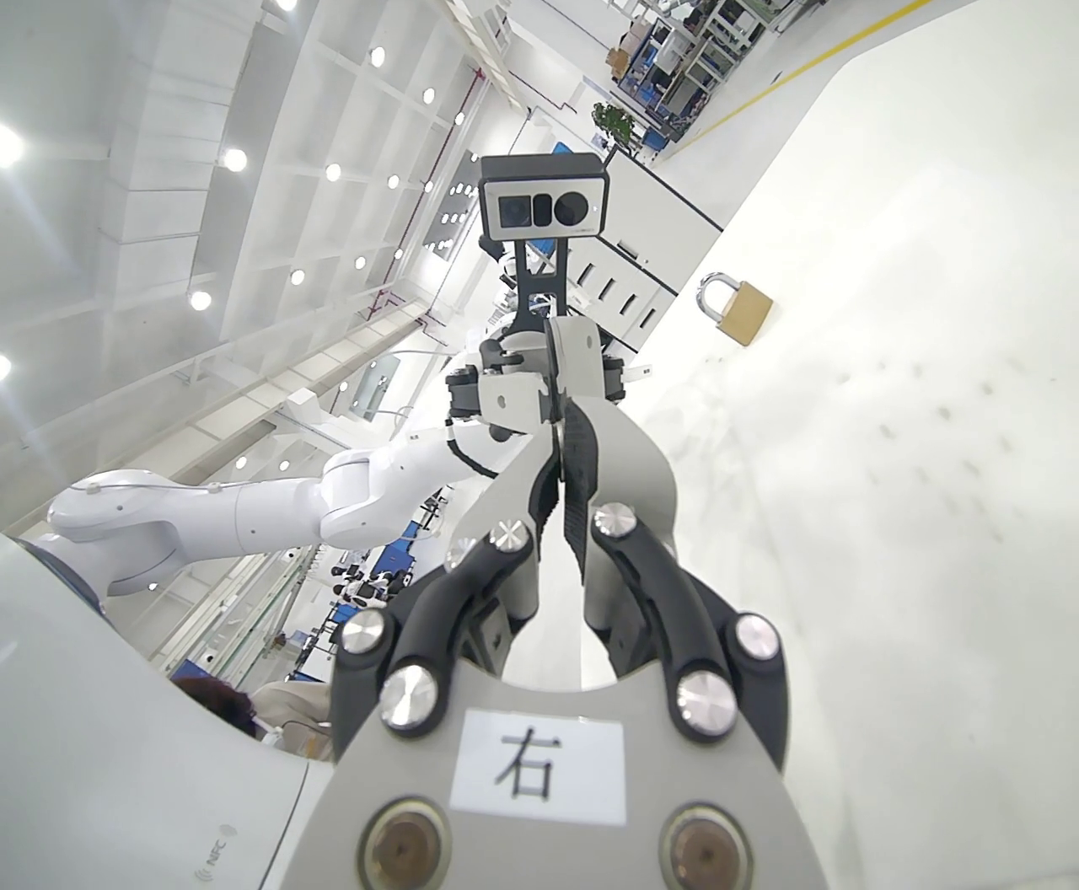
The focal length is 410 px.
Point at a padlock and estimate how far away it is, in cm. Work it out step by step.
Pixel: (747, 307)
Endpoints: (717, 324), (745, 282)
Size in the image = sqrt((745 - 717)**2 + (324 - 282)**2) = 50 px
Physical size ~ 3.8 cm
Distance from the camera = focal length * physical size / size in the image = 410 * 3.8 / 50 = 31.2 cm
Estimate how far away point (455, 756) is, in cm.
5.0
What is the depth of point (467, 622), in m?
0.073
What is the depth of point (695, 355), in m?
0.399
